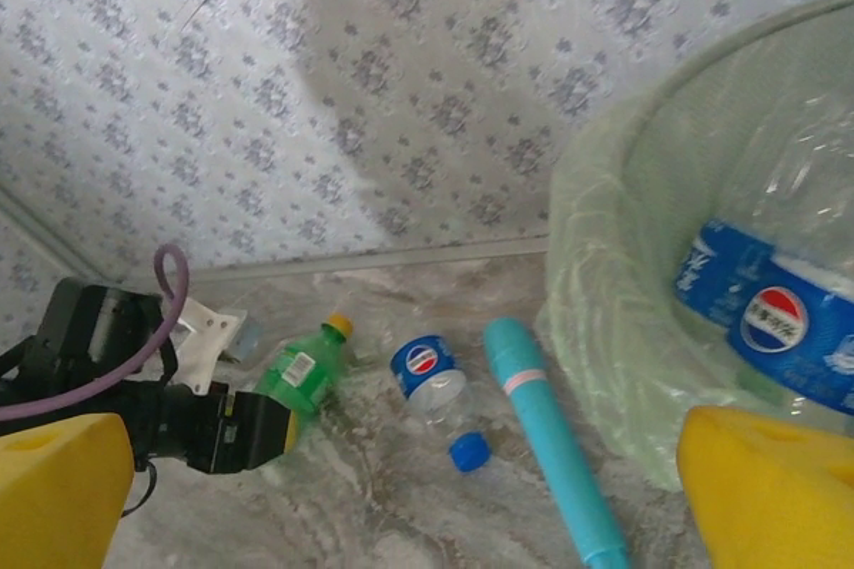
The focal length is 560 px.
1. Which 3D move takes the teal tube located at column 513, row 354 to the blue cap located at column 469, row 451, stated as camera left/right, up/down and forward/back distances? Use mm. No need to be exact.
41 to the left, 71 down, 31 back
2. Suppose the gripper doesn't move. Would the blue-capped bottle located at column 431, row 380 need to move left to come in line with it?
Yes.
